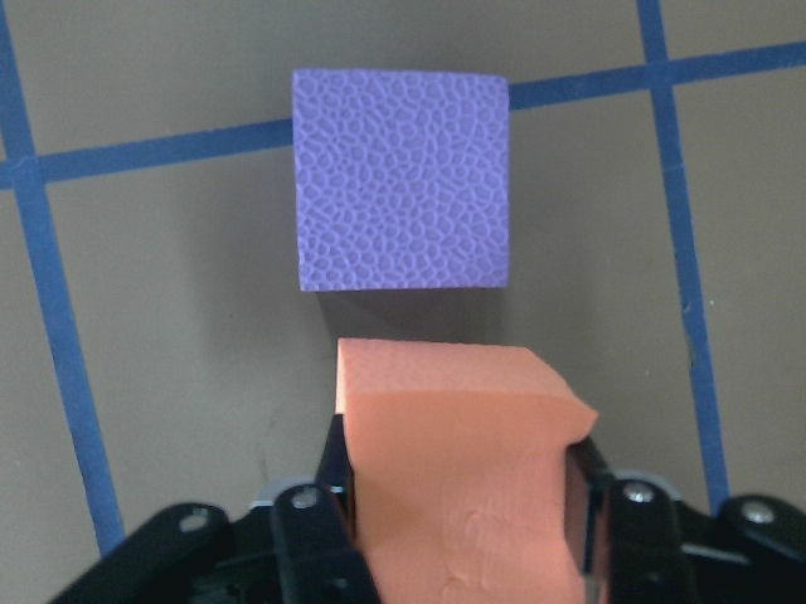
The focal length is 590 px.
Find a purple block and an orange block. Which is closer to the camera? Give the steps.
Purple block: pixel (399, 179), depth ≈ 16.2 cm
Orange block: pixel (460, 466), depth ≈ 12.6 cm
Depths: 12.6 < 16.2
Closer: orange block
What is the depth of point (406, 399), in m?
0.125
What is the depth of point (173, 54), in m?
0.209
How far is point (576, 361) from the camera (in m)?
0.236
